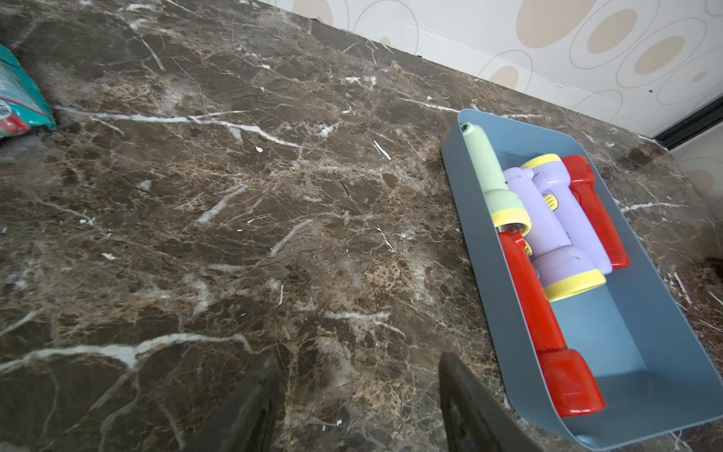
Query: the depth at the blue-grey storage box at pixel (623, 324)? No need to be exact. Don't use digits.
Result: Twenty-five centimetres.
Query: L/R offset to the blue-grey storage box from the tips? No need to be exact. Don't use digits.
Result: Right: twenty-seven centimetres.
